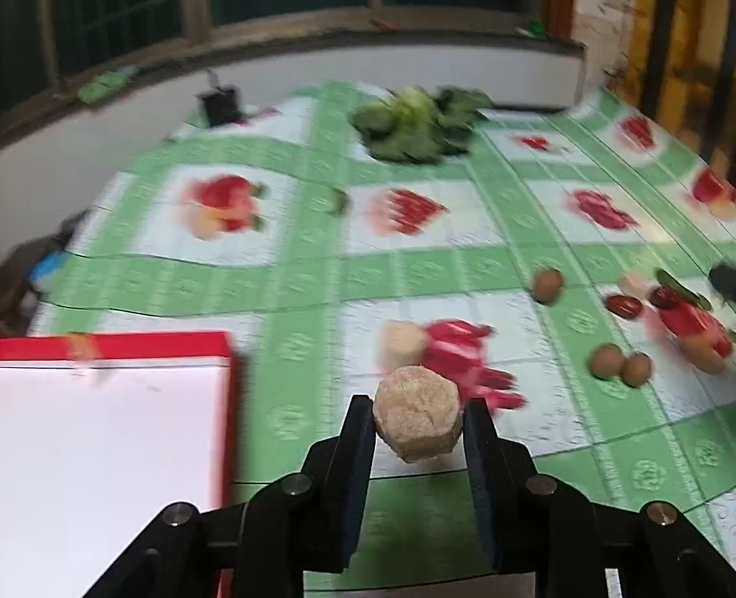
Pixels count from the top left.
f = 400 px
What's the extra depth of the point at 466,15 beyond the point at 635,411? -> 36.9 inches
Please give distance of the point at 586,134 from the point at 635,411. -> 21.2 inches
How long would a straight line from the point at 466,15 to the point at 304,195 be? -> 47.7 inches
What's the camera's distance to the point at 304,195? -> 15.8 inches
